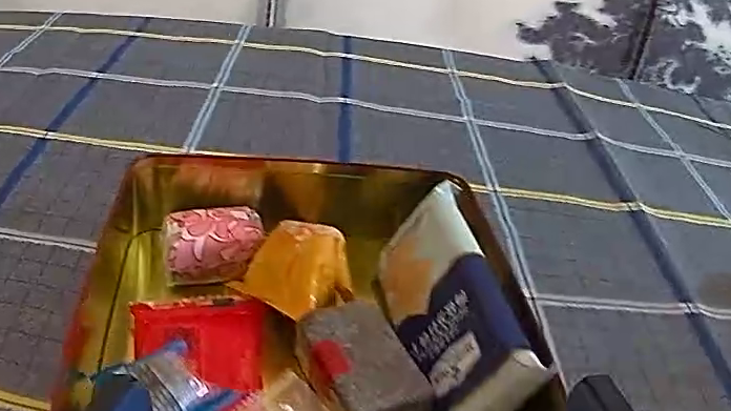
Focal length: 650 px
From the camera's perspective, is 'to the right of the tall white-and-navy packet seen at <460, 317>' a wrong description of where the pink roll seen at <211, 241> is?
yes
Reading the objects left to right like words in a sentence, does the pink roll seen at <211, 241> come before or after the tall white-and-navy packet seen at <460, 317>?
before
